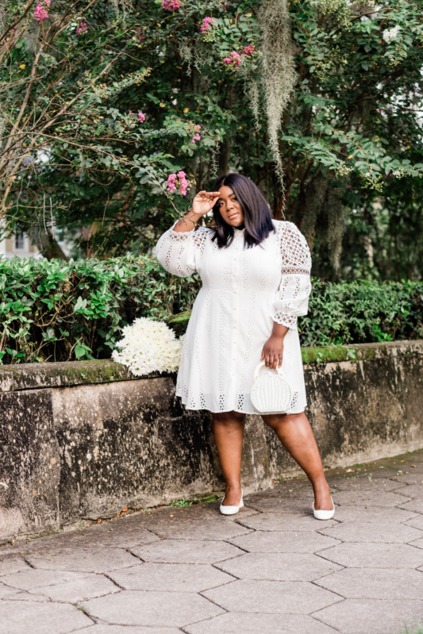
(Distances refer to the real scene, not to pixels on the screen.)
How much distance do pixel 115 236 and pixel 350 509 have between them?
3.50 m

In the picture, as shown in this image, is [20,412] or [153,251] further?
[153,251]

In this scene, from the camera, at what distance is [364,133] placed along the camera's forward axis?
602 cm

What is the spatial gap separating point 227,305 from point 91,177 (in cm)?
200

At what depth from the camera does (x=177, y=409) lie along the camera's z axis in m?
3.97

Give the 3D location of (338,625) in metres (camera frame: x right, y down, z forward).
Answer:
(0.43, 1.05, 2.42)

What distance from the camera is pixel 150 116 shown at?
5595 mm

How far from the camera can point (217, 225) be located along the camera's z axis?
3710mm

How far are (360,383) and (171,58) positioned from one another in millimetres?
2864

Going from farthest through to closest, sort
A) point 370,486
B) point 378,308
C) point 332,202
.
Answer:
1. point 332,202
2. point 378,308
3. point 370,486

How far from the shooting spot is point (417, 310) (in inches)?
235

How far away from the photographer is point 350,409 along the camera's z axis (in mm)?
4885

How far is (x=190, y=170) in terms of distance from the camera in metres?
5.57

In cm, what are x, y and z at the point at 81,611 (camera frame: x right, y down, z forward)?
(-46, 105, 254)

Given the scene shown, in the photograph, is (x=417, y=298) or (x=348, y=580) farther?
(x=417, y=298)

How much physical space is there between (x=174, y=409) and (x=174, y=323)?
540mm

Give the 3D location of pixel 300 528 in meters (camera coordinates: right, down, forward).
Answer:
(0.44, 1.05, 3.54)

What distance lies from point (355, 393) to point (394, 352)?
56 cm

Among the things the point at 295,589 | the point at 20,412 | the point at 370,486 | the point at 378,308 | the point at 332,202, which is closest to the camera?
the point at 295,589

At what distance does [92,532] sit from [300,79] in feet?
12.2

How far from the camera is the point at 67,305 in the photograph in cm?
381

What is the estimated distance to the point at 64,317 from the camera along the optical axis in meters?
3.84

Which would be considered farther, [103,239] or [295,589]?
[103,239]
